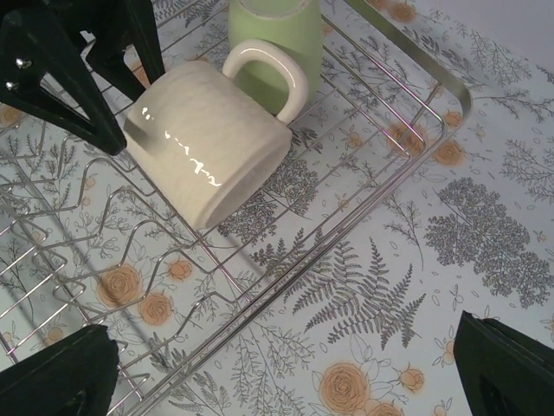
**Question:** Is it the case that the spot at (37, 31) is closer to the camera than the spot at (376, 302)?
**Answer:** Yes

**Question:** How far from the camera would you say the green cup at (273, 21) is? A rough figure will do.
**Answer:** Approx. 26 centimetres

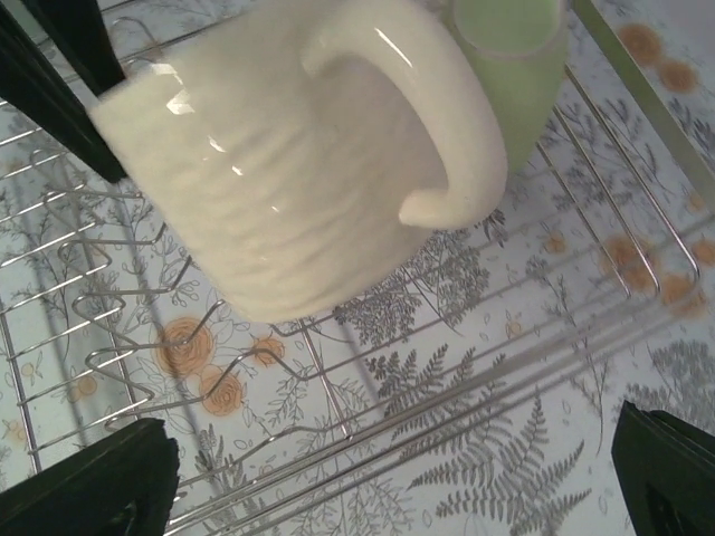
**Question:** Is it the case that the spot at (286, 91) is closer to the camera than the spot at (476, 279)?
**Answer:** Yes

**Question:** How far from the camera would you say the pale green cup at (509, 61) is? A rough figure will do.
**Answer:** Approx. 22 centimetres

